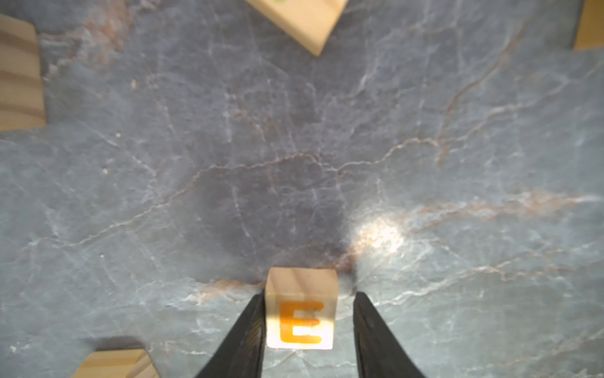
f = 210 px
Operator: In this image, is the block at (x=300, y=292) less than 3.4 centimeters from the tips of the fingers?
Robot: yes
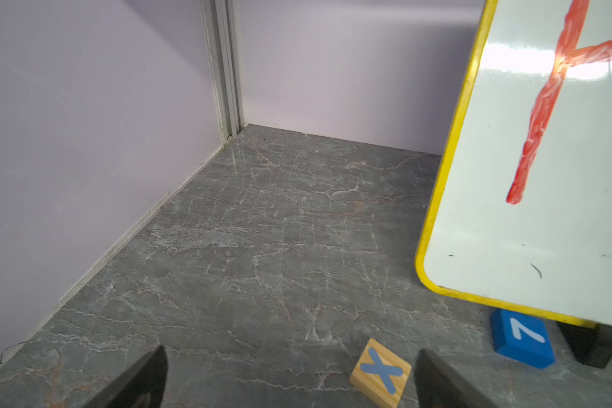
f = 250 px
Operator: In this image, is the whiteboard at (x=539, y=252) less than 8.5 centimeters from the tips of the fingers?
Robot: no
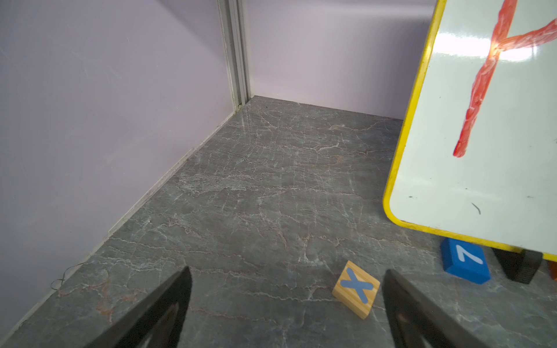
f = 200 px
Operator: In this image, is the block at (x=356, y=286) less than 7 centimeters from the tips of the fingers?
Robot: no
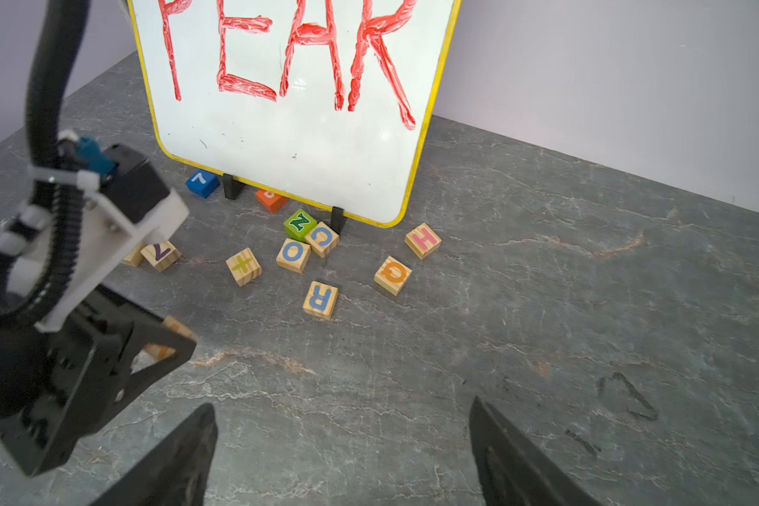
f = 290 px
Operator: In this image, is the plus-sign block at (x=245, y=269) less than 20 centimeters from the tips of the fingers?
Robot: no
